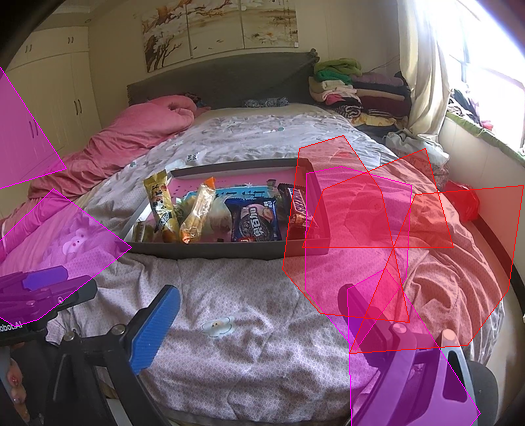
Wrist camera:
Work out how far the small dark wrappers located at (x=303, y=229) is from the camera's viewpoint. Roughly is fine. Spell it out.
twenty-two centimetres
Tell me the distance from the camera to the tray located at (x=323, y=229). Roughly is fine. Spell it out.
twenty-five centimetres
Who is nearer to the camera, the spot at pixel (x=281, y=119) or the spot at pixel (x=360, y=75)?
the spot at pixel (x=281, y=119)
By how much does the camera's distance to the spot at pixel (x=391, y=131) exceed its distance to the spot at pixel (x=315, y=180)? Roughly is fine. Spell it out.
ninety-seven centimetres
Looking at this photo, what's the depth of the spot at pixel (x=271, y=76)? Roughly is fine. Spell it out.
one hundred fifty-eight centimetres
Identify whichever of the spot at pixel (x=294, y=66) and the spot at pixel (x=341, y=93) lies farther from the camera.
the spot at pixel (x=294, y=66)
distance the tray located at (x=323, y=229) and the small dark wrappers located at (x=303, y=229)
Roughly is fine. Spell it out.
four centimetres
